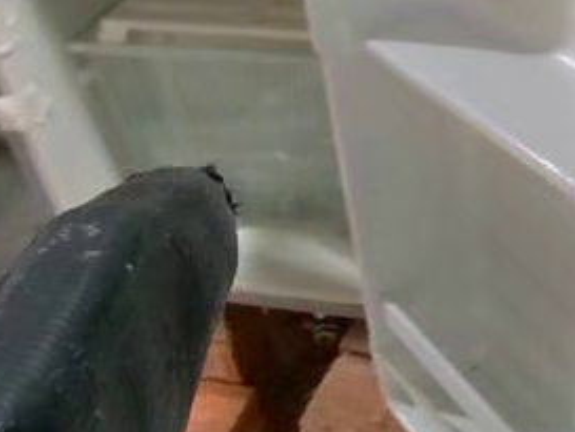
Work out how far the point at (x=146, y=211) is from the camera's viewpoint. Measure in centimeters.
8.4
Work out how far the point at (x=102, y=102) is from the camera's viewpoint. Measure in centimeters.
92.8
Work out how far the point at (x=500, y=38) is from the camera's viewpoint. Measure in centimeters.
43.9
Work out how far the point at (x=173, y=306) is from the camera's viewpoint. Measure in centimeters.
8.5
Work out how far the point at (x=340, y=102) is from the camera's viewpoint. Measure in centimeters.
52.0
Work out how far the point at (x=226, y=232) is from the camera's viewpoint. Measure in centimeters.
10.4
